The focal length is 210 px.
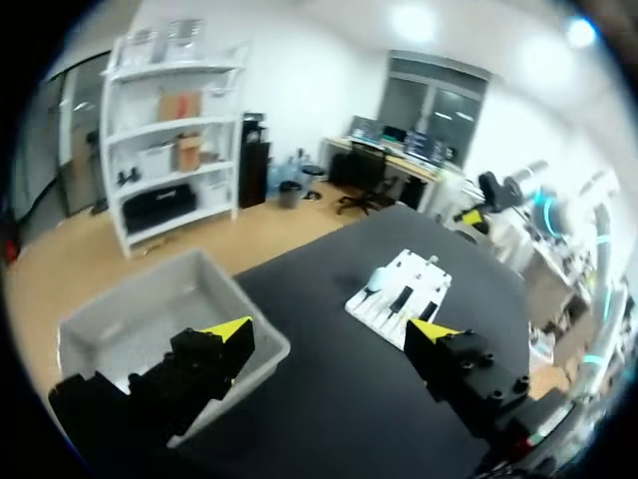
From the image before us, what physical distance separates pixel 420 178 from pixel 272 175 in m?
1.63

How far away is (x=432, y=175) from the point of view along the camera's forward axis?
6.725ft

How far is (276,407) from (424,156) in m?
2.68

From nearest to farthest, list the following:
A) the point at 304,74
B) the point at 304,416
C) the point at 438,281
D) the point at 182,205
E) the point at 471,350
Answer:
1. the point at 471,350
2. the point at 304,416
3. the point at 438,281
4. the point at 182,205
5. the point at 304,74

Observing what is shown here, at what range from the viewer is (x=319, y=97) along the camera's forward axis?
2176mm

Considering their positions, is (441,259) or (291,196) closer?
(441,259)

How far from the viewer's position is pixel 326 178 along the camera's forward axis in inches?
122.63

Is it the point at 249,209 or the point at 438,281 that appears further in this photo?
the point at 249,209

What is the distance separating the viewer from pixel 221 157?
1.72 meters

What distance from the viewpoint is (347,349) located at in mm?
297

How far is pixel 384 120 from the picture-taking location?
2877mm

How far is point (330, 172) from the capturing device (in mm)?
3067

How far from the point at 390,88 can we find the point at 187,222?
337.5cm

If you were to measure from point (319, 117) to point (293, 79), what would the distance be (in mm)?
664

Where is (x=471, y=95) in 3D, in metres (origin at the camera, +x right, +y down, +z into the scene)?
(1.959, -2.040, 1.820)

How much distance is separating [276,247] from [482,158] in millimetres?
2708

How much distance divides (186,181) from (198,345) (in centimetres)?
215.4

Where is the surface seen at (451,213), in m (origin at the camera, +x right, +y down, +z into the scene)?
(1.516, -0.381, 2.260)

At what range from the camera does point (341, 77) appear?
85.80 inches

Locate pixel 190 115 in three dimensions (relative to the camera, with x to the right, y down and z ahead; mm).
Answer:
(-1020, -954, 1087)

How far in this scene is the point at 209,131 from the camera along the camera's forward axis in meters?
1.58

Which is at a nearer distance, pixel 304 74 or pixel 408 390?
pixel 408 390

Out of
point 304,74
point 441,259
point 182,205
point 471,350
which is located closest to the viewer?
point 471,350
